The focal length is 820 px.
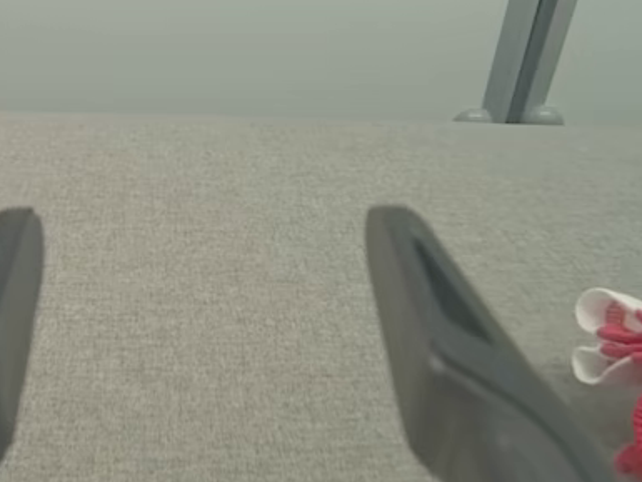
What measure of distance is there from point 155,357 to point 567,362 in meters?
0.141

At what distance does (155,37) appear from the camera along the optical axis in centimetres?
70.9

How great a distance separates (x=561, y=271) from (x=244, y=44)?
0.454 metres

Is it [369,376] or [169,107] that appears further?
[169,107]

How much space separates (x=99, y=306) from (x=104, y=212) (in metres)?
0.067

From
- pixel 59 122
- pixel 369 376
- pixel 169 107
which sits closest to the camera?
pixel 369 376

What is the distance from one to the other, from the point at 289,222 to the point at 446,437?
278mm

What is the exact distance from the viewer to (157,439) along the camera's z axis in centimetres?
24.9

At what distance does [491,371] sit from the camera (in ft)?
0.269

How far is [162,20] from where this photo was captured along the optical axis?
70.2cm

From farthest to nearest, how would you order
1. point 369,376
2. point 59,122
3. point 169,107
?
1. point 169,107
2. point 59,122
3. point 369,376

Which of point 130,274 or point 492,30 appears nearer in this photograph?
point 130,274

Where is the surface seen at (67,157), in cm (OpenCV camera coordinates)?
(-12.4, -4.1, 39.1)

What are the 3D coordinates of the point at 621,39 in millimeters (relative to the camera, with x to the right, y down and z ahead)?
(282, -193, 798)

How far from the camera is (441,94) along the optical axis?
31.21 inches

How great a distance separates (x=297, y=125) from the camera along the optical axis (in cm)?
45.2

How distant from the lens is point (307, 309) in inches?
12.11

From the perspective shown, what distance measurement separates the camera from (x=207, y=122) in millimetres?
445

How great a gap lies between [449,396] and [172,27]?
672 mm

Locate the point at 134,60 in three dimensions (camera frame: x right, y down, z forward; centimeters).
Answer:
(-16.8, -16.3, 71.9)

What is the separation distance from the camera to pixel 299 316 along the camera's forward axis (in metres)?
0.304

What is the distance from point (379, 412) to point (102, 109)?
55.0cm
